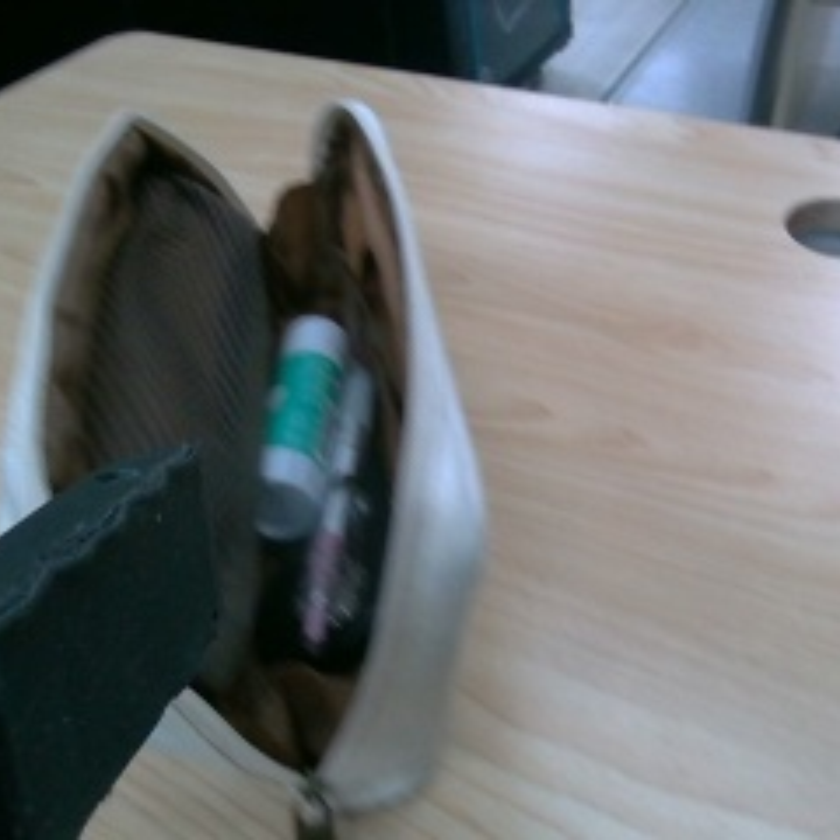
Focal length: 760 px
[INFO] grip width for the green label: 18 mm
[INFO] the green label observed depth: 246 mm
